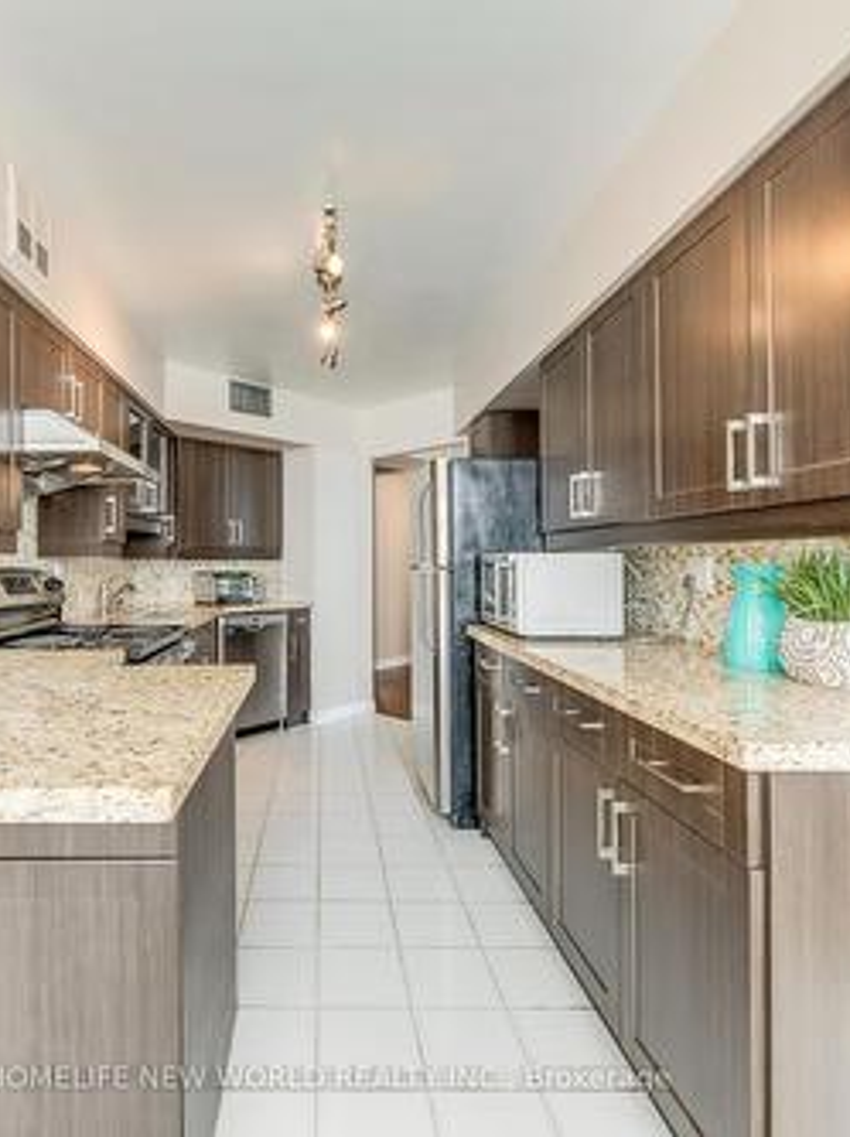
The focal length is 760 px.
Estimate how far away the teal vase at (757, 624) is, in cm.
213.7
